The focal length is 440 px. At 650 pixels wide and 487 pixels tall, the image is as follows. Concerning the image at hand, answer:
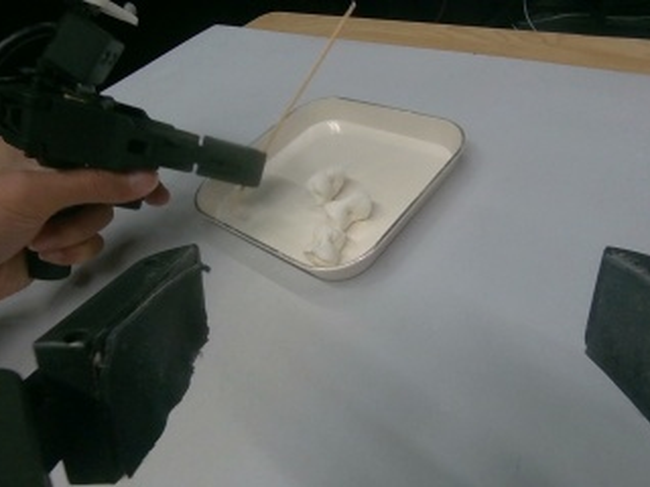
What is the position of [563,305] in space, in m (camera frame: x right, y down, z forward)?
(0.115, 0.030, 0.205)

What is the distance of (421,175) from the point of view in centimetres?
29.2

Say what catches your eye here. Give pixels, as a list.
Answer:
- tray (435,161)

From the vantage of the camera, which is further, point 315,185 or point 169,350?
point 315,185

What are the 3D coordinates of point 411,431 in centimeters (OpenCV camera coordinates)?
(3.7, 8.0, 18.6)

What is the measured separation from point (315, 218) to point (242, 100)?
0.209m

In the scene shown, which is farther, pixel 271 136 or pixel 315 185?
pixel 271 136

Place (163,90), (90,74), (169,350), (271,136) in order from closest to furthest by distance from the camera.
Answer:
(169,350) < (90,74) < (271,136) < (163,90)

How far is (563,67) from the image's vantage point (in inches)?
13.43

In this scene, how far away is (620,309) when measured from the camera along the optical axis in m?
0.079

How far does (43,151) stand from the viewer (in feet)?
0.735

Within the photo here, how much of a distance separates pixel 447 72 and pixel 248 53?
25.0 cm

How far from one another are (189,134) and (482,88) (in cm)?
23.3

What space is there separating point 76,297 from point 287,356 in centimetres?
16.3

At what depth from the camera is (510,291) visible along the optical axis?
0.218m

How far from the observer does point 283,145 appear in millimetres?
355

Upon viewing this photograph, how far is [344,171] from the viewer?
1.037 feet

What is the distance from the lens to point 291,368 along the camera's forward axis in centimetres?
22.2
